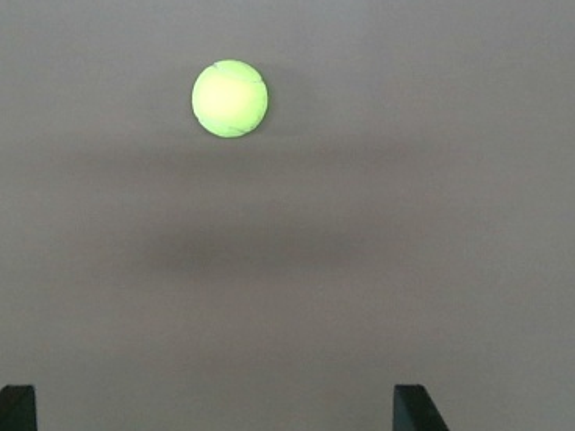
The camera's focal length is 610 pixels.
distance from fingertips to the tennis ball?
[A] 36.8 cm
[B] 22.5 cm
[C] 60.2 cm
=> [A]
